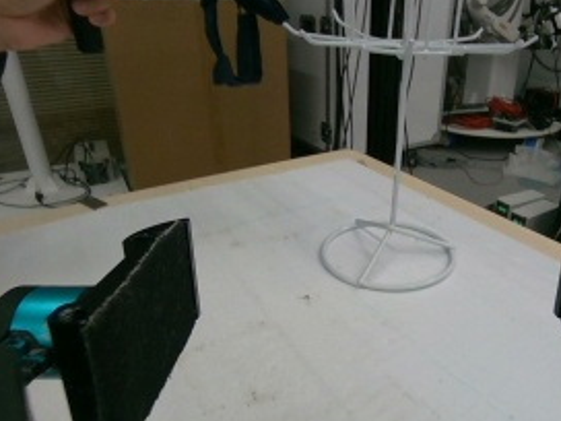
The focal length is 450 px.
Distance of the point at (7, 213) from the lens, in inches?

82.4

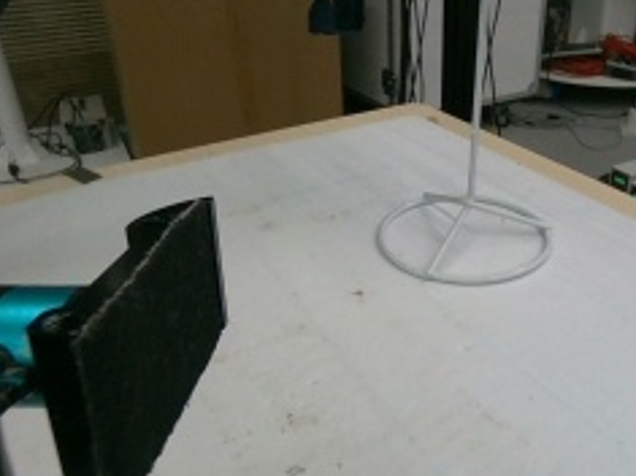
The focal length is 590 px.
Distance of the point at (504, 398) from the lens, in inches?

12.4

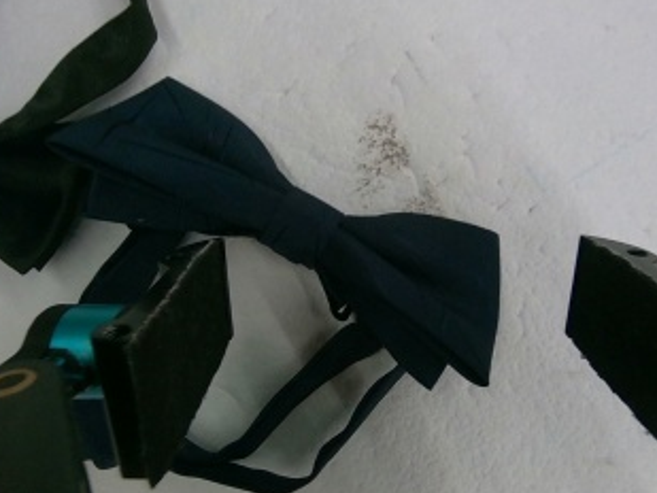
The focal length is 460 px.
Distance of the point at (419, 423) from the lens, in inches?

5.4

